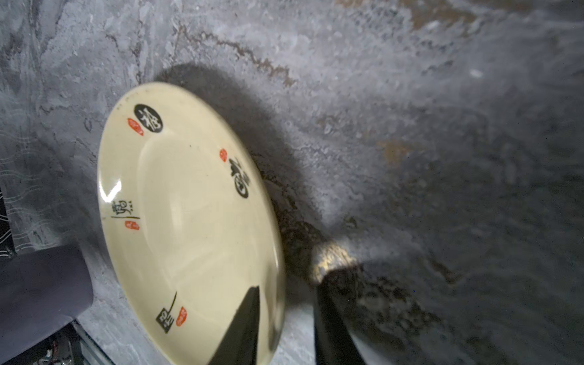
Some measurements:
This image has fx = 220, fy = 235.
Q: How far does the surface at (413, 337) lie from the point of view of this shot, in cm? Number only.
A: 8.3
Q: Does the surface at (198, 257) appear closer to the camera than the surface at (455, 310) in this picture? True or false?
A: False.
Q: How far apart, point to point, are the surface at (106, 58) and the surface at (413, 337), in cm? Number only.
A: 23.2
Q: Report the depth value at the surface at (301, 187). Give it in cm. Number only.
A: 9.4
